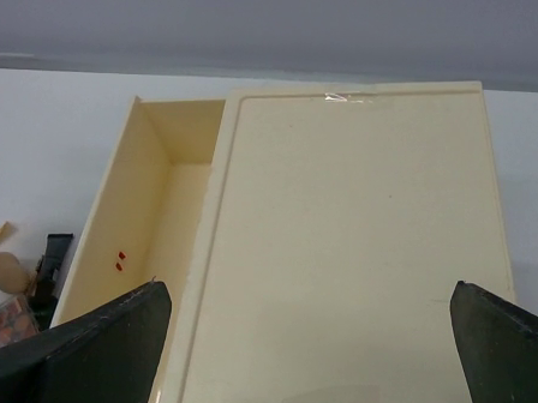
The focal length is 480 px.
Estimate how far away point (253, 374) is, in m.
0.22
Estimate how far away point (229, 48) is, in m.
0.68
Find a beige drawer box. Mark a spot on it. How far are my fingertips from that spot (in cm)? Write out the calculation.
Where the fingertips would meet: at (306, 292), depth: about 14.9 cm
Beige drawer box: at (309, 221), depth: about 26.3 cm
Forward = object depth - fingertip depth = 26.3 - 14.9 = 11.4 cm
Right of the fingertips: about 0.1 cm
Down from the fingertips: about -2.3 cm
Distance = sqrt(forward^2 + right^2 + down^2) = sqrt(11.4^2 + 0.1^2 + (-2.3)^2) = 11.6 cm
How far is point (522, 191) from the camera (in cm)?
53.2
